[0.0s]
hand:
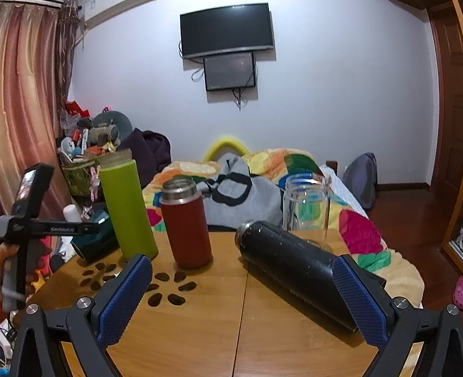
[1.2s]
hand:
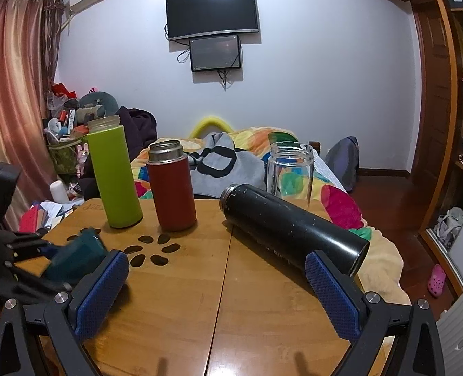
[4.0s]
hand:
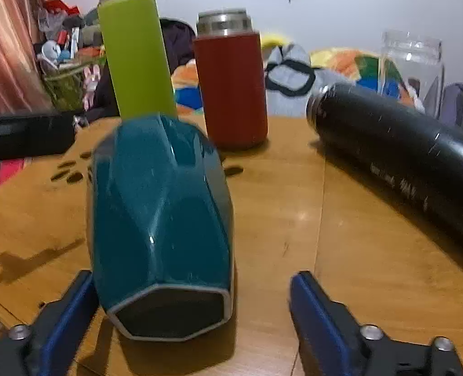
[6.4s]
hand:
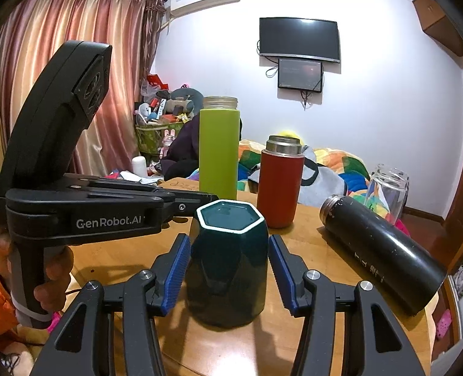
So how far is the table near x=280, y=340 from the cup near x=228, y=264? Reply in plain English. Straight-line distance, the table near x=280, y=340 to the cup near x=228, y=264: 8.7 centimetres.
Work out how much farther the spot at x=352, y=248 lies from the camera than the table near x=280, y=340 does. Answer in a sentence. Relative to the table near x=280, y=340, the spot at x=352, y=248 is further back by 8.1 centimetres.
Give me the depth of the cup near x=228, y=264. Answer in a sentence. The range from the camera to the cup near x=228, y=264 is 10.7 centimetres.
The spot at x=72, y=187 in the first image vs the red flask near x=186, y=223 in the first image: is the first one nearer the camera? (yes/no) no
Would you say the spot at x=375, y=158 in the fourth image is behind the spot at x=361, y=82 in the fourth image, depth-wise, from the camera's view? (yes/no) yes
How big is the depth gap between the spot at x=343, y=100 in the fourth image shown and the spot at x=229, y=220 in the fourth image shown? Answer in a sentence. The spot at x=343, y=100 in the fourth image shown is farther from the camera than the spot at x=229, y=220 in the fourth image shown by 121.4 centimetres.
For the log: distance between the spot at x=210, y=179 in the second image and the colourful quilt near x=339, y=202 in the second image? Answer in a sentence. From the spot at x=210, y=179 in the second image to the colourful quilt near x=339, y=202 in the second image it is 35.9 centimetres.
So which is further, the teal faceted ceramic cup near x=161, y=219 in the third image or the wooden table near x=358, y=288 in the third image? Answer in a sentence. As for the teal faceted ceramic cup near x=161, y=219 in the third image and the wooden table near x=358, y=288 in the third image, the farther away is the wooden table.
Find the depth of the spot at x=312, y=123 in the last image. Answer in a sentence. Looking through the camera, the spot at x=312, y=123 in the last image is about 154.8 centimetres away.
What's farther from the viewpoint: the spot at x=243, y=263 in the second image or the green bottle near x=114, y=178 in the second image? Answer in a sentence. Checking the spot at x=243, y=263 in the second image against the green bottle near x=114, y=178 in the second image, the farther from the camera turns out to be the green bottle near x=114, y=178 in the second image.
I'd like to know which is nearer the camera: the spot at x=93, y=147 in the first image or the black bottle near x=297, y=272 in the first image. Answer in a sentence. When the spot at x=93, y=147 in the first image and the black bottle near x=297, y=272 in the first image are compared by distance to the camera, the closer is the black bottle near x=297, y=272 in the first image.
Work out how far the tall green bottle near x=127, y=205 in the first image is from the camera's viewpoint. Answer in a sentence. The photo places the tall green bottle near x=127, y=205 in the first image at a depth of 29.4 centimetres.
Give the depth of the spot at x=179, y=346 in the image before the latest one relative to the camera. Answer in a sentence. By my estimate, the spot at x=179, y=346 in the image before the latest one is 10.6 centimetres from the camera.
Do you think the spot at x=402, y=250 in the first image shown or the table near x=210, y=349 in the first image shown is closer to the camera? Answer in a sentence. Out of the spot at x=402, y=250 in the first image shown and the table near x=210, y=349 in the first image shown, closest to the camera is the table near x=210, y=349 in the first image shown.
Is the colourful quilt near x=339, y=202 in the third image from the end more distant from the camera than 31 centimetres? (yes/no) yes
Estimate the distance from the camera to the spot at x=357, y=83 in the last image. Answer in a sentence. By my estimate, the spot at x=357, y=83 in the last image is 120.4 centimetres from the camera.
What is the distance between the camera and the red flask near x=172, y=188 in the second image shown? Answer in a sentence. Along the camera's viewing axis, the red flask near x=172, y=188 in the second image shown is 27.9 centimetres out.
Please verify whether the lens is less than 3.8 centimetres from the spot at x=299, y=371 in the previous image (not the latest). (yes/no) no
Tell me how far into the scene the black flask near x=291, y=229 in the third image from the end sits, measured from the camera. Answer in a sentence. Seen from the camera, the black flask near x=291, y=229 in the third image from the end lies at a depth of 21.2 centimetres.
